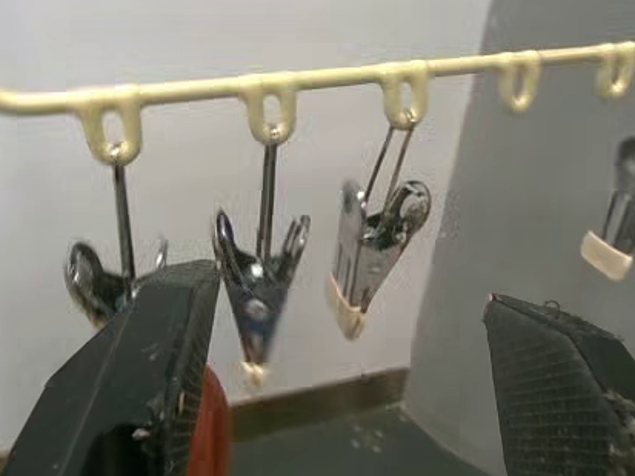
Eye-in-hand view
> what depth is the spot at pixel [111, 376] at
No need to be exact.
7 cm
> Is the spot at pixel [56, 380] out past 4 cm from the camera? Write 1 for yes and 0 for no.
1
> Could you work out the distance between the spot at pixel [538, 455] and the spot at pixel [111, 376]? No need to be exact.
6 cm
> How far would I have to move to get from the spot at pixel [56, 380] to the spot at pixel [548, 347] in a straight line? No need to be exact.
6 cm
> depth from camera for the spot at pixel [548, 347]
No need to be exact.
8 cm
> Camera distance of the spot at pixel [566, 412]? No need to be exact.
8 cm
